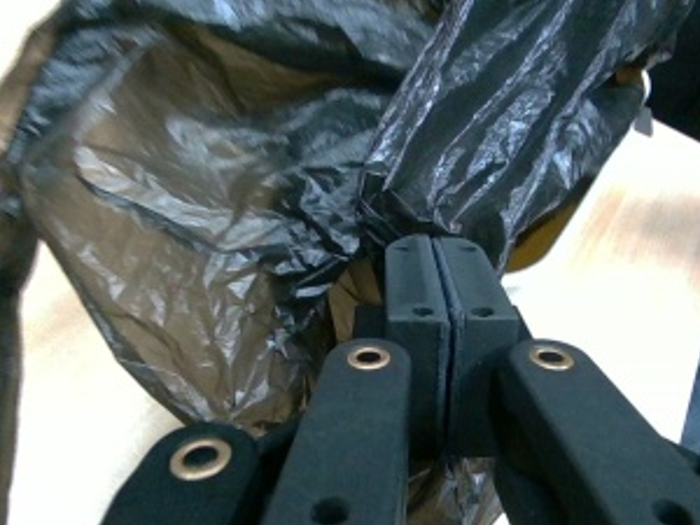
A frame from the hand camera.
Operator: What's the distance between the spot at pixel 680,54 and the spot at pixel 628,393? In m, please.
Robot: Around 1.09 metres
Operator: Would the spot at pixel 610,292 be more than 0.4 metres from the camera in this shot? (yes/no)
Robot: No
Operator: is the spot at pixel 680,54 further away than 0.5 metres from cam
(yes/no)
Robot: Yes
Operator: How much extra distance from the camera does the spot at pixel 598,241 have compared with the spot at pixel 530,486? In m, please.
Robot: Around 0.27 metres
